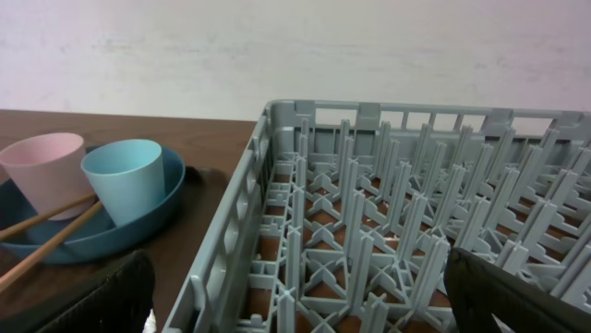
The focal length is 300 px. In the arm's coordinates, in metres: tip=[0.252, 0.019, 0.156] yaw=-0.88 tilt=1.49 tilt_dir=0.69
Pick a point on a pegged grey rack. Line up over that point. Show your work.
Pegged grey rack: at (308, 235)
Where the gripper would land: below the picture
Offset right in the picture ≈ 0.015 m
Offset up in the picture ≈ 0.184 m
Picture right, in the arm's axes = (cos(yaw), sin(yaw)) = (cos(-0.88), sin(-0.88)) = (0.637, -0.771)
Picture up, in the arm's axes = (-sin(yaw), cos(yaw)) = (0.771, 0.637)
Move = offset right × picture right + offset up × picture up = 0.015 × (0.637, -0.771) + 0.184 × (0.771, 0.637) = (0.151, 0.106) m
Goal = tip + move = (0.252, 0.019) + (0.151, 0.106) = (0.403, 0.125) m
Length of the move = √(0.151² + 0.106²) = 0.184 m
Lined up to begin with (within 0.02 m)? 0.184 ≥ 0.02, so no
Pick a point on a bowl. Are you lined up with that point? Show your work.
Bowl: at (99, 240)
Where the gripper would land: below the picture
Offset right in the picture ≈ -0.183 m
Offset up in the picture ≈ 0.141 m
Picture right, in the arm's axes = (cos(yaw), sin(yaw)) = (cos(-0.88), sin(-0.88)) = (0.637, -0.771)
Picture up, in the arm's axes = (-sin(yaw), cos(yaw)) = (0.771, 0.637)
Move = offset right × picture right + offset up × picture up = -0.183 × (0.637, -0.771) + 0.141 × (0.771, 0.637) = (-0.008, 0.231) m
Goal = tip + move = (0.252, 0.019) + (-0.008, 0.231) = (0.244, 0.250) m
Length of the move = √((-0.008)² + 0.231²) = 0.231 m
Lined up (within 0.02 m)? 0.231 ≥ 0.02, so no
